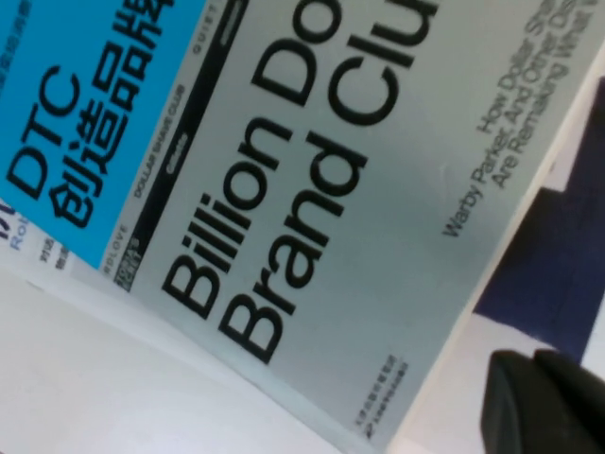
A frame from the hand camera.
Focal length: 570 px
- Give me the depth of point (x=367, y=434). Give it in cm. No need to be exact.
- Around 17 cm.
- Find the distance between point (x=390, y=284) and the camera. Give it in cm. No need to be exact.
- Its depth is about 17 cm.
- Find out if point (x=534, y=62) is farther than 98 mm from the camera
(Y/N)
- Y
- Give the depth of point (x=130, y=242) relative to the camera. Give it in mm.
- I'd say 214 mm.
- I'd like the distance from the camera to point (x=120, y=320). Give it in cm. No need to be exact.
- It's about 25 cm away.
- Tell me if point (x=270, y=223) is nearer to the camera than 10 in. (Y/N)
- Y
